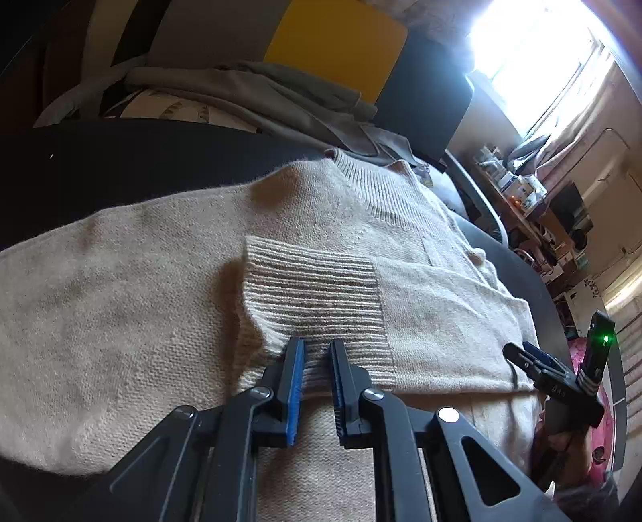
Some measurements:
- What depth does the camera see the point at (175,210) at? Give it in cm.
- 14.1 cm
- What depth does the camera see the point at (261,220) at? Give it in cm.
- 15.7 cm
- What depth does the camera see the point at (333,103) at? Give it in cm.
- 53.9 cm
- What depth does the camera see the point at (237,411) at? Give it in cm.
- 6.5 cm
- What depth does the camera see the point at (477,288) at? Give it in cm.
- 21.6 cm
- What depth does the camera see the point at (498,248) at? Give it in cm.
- 39.7 cm
